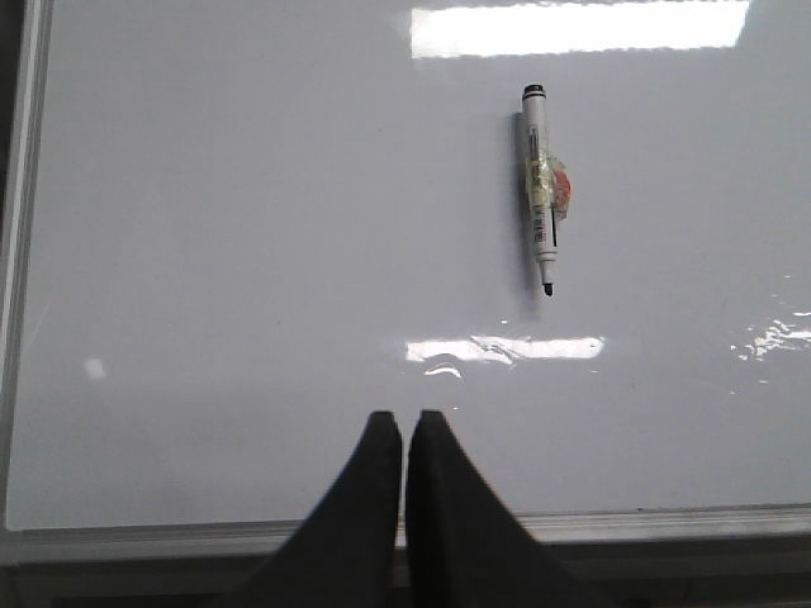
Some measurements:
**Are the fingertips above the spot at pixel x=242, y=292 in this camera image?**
no

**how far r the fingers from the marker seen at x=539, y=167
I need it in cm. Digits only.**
30.8

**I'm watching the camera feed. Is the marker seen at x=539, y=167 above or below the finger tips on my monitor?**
above

